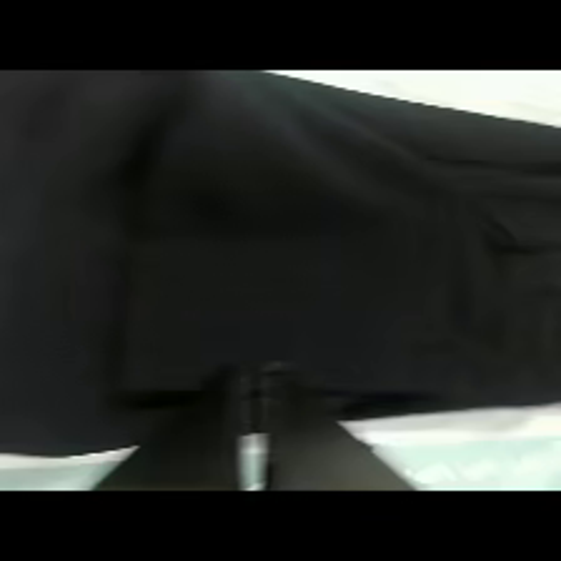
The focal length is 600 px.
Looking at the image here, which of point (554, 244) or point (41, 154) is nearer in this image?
point (41, 154)

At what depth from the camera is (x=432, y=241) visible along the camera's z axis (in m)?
0.33

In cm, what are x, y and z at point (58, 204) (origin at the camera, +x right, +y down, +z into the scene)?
(-8.6, -3.7, 25.6)

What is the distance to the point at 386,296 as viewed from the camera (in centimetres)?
31.8

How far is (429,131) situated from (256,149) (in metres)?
0.10

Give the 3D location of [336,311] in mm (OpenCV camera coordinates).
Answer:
(39, 11, 307)

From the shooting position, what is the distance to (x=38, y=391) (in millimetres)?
258

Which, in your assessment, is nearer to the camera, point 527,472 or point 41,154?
point 41,154

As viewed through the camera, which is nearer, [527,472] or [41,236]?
[41,236]

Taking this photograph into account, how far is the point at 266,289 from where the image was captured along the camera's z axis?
0.29 m

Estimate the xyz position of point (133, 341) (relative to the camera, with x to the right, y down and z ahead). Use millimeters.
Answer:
(-57, 23, 271)

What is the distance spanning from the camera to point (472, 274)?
33.9cm

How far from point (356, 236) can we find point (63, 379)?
15.8 cm

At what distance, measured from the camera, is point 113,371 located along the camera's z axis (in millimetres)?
268

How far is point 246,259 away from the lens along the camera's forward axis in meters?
0.29

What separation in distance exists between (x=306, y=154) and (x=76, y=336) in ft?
0.46

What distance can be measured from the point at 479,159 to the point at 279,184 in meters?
0.13

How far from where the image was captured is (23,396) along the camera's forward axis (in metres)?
0.26

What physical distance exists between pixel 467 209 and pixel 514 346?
8.7 cm

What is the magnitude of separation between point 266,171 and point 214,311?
0.236ft

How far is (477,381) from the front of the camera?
13.56 inches
